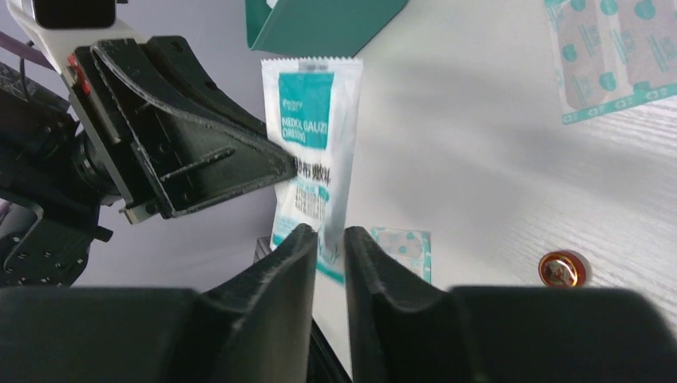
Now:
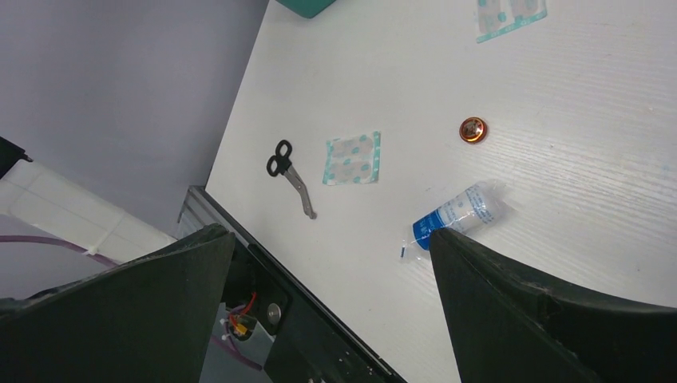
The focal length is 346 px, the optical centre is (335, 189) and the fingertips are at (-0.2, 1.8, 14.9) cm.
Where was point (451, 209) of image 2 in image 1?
out of view
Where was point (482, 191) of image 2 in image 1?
out of view
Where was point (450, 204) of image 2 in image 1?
out of view
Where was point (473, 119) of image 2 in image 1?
[558, 256]
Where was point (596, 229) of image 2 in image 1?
out of view
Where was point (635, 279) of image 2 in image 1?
out of view
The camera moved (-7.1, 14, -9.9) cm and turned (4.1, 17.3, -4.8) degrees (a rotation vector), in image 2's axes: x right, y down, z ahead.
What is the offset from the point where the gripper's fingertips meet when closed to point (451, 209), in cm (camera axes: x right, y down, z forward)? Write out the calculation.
Match in image 1: out of view, so can't triangulate
Depth by eye ~ 32.7 cm
Right of the camera = (x - centre x) * depth / focal length = (451 - 335) * 32.7 / 346 = 11.0 cm
Down from the camera = (y - centre y) * depth / focal length = (209 - 189) * 32.7 / 346 = 1.9 cm
Offset = (right, down, depth) - fingertips = (11.0, 1.9, 32.7) - (-0.2, 1.8, 14.9) = (11.2, 0.1, 17.8) cm
Would the fingertips close on that exact spot? no
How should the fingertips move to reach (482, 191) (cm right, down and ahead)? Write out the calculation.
Match in image 1: out of view, so can't triangulate
Depth by eye ~ 31.7 cm
Right of the camera = (x - centre x) * depth / focal length = (482 - 335) * 31.7 / 346 = 13.5 cm
Down from the camera = (y - centre y) * depth / focal length = (191 - 189) * 31.7 / 346 = 0.2 cm
Offset = (right, down, depth) - fingertips = (13.5, 0.2, 31.7) - (-0.2, 1.8, 14.9) = (13.7, -1.6, 16.8) cm
Would the fingertips close on that exact spot? no
